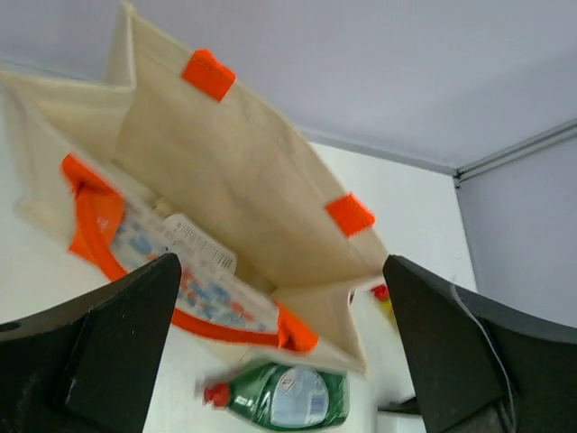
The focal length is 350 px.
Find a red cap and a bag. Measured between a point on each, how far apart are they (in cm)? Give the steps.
Red cap: at (217, 394), depth ≈ 42.4 cm
Bag: at (163, 152), depth ≈ 41.5 cm
Offset across the image ≈ 29.8 cm
Depth offset = 42.4 - 41.5 = 0.9 cm
Total distance = sqrt(offset across the image^2 + depth offset^2) = sqrt(29.8^2 + 0.9^2) = 29.8 cm
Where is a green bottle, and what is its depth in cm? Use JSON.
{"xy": [279, 397], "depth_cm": 44.9}
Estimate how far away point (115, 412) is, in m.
0.097
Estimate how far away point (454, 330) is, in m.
0.090
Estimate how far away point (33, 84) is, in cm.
21.2
